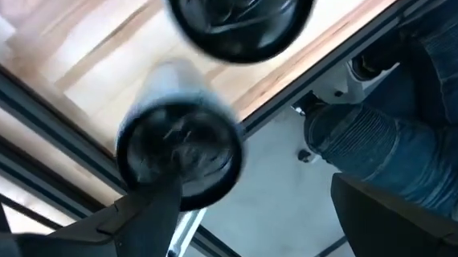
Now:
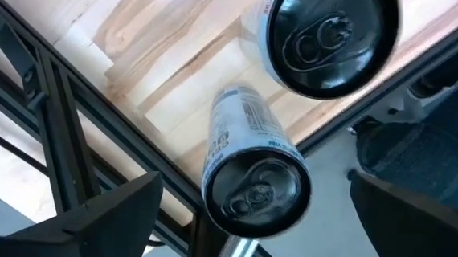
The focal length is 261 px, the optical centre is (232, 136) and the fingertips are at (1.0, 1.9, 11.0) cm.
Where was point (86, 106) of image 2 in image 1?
out of view
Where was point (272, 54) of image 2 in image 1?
[176, 8]
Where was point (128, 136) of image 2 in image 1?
[42, 117]
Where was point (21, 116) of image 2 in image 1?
out of view
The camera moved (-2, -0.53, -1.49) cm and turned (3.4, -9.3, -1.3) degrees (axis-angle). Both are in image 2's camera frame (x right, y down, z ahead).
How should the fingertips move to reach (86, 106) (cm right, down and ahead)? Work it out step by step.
Same point in image 1: out of view, so can't triangulate
Depth ≈ 25.1 cm
Right of the camera ≈ -14.2 cm
Down from the camera ≈ -2.9 cm
Offset = (right, down, depth) − fingertips = (-14.2, -2.9, 25.1) − (1.0, 1.9, 11.0) = (-15.2, -4.8, 14.1) cm
Would closing now pinch that exact spot? no
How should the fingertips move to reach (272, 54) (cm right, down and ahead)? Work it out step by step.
Same point in image 1: (176, 8)
Lens distortion: small
Without the rotation = (176, 8) rotated by (-3.4, 9.3, 1.3) degrees = (223, 28)
Parallax in x = 223 − 272 = -49 px
Pixels from centre = 223 − 232 = -9 px
Depth = (focal length × move right − pixels from centre × move ahead) / parallax = (261 × (-2) − (-9) × (-1.49)) / (-49) = (-522 − 13.41) / (-49) = -535.41 / (-49) = 10.9 cm
Right of the camera = (x − centre x) × depth / focal length = (272 − 232) × 10.9 / 261 = 1.7 cm
Down from the camera = (y − centre y) × depth / focal length = (54 − 136) × 10.9 / 261 = -3.4 cm
Offset = (right, down, depth) − fingertips = (1.7, -3.4, 10.9) − (1.0, 1.9, 11.0) = (0.7, -5.3, -0.1) cm
Would closing now pinch that exact spot? no
